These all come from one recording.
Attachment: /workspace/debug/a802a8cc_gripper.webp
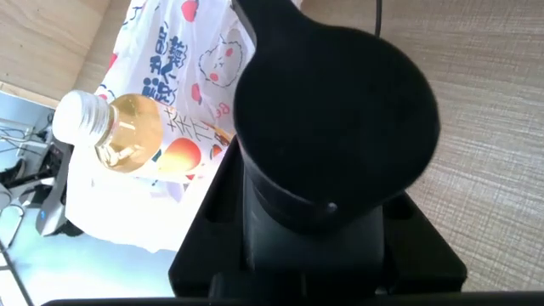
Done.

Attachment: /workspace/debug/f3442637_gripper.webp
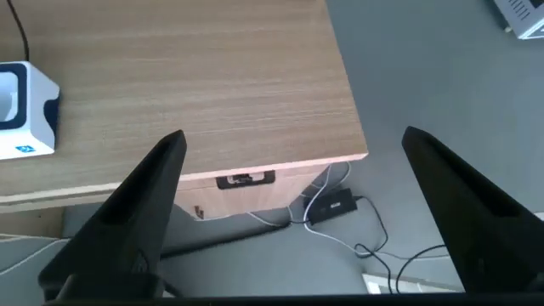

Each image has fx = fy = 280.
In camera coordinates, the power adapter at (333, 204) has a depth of 112.3 centimeters.
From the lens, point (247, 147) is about 43.3 centimeters away.
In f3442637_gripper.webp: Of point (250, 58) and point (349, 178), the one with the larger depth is point (349, 178).
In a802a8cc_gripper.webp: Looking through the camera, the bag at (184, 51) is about 36.6 centimeters away.
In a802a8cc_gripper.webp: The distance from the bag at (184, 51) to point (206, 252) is 34.7 centimeters.
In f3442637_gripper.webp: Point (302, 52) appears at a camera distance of 51.2 centimeters.
